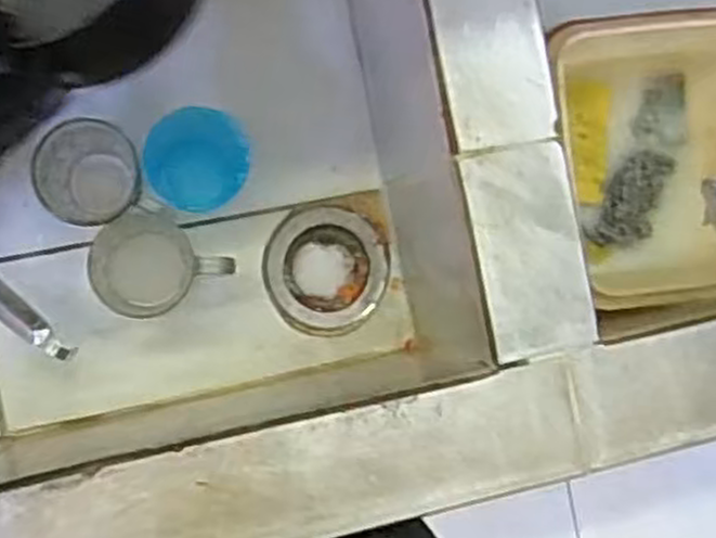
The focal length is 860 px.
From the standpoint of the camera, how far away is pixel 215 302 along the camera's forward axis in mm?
748

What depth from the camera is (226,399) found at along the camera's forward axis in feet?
2.355

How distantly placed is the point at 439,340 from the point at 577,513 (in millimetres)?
1061

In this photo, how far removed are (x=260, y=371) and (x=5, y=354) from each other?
0.216 metres

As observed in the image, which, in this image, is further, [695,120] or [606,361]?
[695,120]

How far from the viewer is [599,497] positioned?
1665 millimetres

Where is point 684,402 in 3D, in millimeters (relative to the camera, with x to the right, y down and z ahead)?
(230, 94, 617)

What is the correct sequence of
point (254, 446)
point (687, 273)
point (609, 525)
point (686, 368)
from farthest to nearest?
point (609, 525)
point (687, 273)
point (686, 368)
point (254, 446)

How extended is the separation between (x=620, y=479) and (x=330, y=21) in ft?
3.925

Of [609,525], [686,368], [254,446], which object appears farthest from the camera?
[609,525]

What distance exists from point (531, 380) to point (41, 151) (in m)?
0.383

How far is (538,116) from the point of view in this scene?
1.920 ft

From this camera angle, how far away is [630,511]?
1.634 meters

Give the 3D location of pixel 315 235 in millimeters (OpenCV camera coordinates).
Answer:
(-39, -30, 791)

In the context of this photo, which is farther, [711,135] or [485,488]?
[711,135]

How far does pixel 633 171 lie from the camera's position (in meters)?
0.775

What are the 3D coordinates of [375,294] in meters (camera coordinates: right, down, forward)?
(0.016, 0.023, 0.792)

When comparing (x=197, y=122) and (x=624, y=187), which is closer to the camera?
(x=197, y=122)

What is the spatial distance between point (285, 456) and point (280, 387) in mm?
196

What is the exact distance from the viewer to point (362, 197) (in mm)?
787

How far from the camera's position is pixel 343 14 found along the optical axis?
76.6 centimetres

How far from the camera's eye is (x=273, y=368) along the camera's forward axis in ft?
2.494

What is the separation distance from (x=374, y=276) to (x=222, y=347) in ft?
0.502
